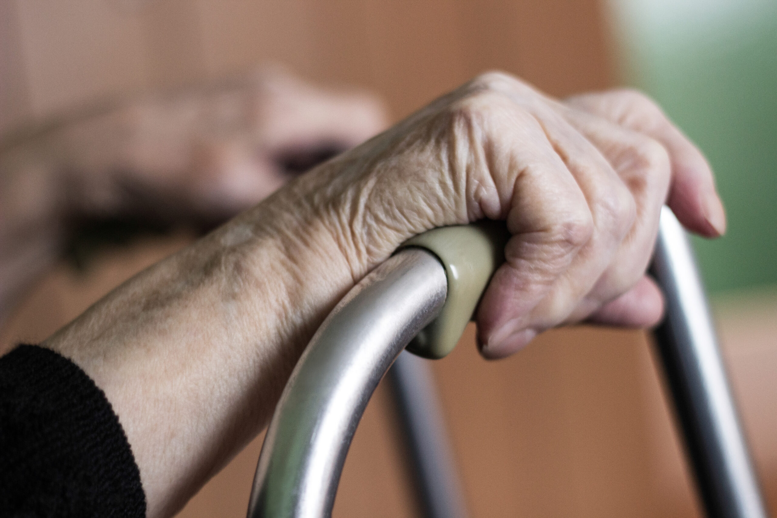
Question: How far away from the viewer does the beige plastic grip seen at (462, 279) sit?
Answer: 29.5 cm

